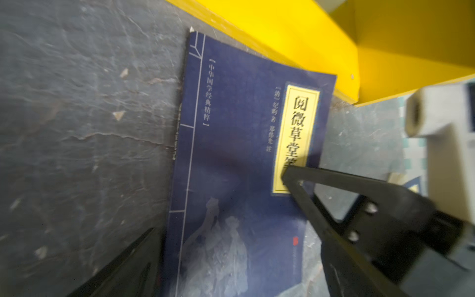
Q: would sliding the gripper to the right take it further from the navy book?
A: no
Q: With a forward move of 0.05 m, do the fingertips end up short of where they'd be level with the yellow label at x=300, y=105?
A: yes
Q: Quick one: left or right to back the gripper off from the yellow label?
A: left
